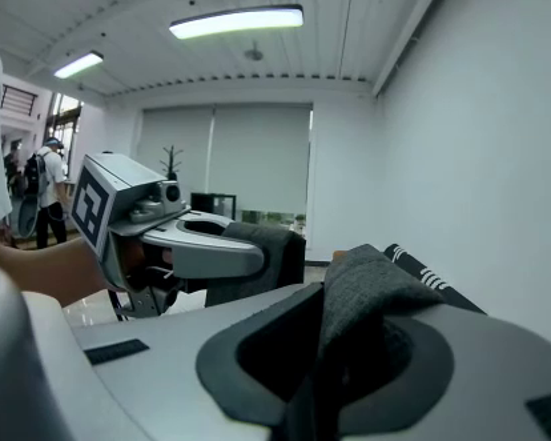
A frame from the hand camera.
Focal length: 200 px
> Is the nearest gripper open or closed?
Appears closed on fabric
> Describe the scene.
A gripper in the foreground has dark grey fabric at its jaws, and a hand on the left holds a second grey gripper-like device with a black-and-white square marker. Behind them is a bright room with white walls, ceiling lights and a large window with its blinds down. People are standing at the far left, one of them wearing a backpack.
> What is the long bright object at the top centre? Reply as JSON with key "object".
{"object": "ceiling light"}
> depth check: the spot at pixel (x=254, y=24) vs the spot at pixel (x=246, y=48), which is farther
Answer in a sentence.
In this photo, of the spot at pixel (x=254, y=24) and the spot at pixel (x=246, y=48), the more distant one is the spot at pixel (x=246, y=48).
